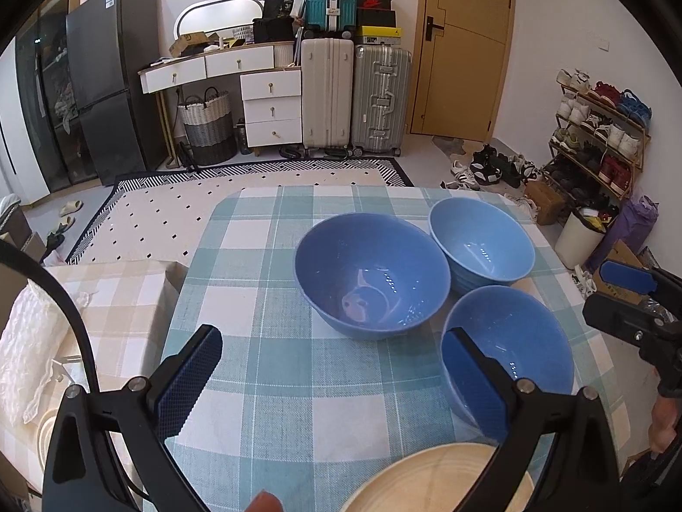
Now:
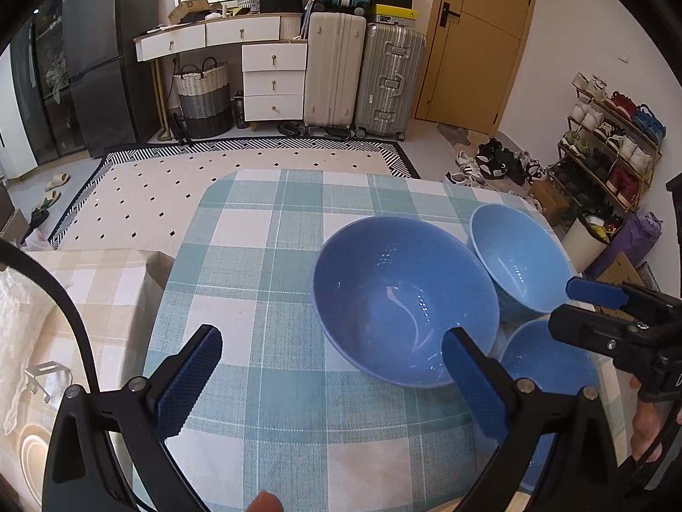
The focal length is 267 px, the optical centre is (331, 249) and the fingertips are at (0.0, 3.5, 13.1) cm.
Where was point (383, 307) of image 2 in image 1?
[358, 286]
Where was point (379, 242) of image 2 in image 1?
[348, 234]
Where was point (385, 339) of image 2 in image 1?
[360, 311]
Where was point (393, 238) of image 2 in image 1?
[359, 230]
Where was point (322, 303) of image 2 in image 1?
[306, 285]
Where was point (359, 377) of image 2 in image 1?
[340, 343]
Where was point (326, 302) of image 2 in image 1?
[309, 285]
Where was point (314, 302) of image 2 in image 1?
[300, 286]
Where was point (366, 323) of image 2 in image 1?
[343, 298]
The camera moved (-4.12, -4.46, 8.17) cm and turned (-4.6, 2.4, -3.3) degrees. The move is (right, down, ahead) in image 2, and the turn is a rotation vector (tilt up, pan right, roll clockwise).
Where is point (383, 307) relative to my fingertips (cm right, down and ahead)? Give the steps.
Same point in image 1: (358, 286)
Lens distortion: small
With the camera's turn undone = (358, 286) rotated by (4.6, -2.4, 3.3) degrees = (345, 265)
Shift in y = 265 − 307 = -42 px
Pixels from centre = 265 − 249 = 16 px
Depth = (focal length × move down − pixels from centre × move ahead) / shift = (267 × (-4.46) − 16 × 8.17) / (-42) = (-1190.82 − 130.72) / (-42) = -1321.54 / (-42) = 31.5 cm
Right of the camera ≈ 6.3 cm
Down from the camera ≈ 7.1 cm
Offset = (right, down, depth) − fingertips = (6.3, 7.1, 31.5) − (0.0, 3.5, 13.1) = (6.3, 3.6, 18.4) cm
Is that point where the fingertips would close? no
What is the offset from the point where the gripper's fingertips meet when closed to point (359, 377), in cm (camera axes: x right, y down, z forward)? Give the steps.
Same point in image 1: (340, 343)
Lens distortion: too large to triangulate
Depth ≈ 27.3 cm
Right of the camera ≈ 3.1 cm
Down from the camera ≈ 14.4 cm
Offset = (right, down, depth) − fingertips = (3.1, 14.4, 27.3) − (0.0, 3.5, 13.1) = (3.1, 10.9, 14.2) cm
Is that point where the fingertips would close? no
